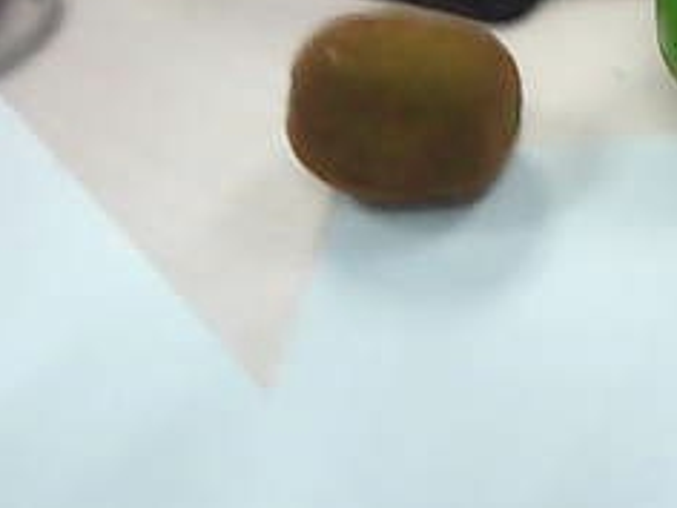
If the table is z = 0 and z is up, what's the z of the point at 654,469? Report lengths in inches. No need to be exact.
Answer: Approx. 0 inches
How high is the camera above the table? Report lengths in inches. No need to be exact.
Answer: Approx. 10 inches
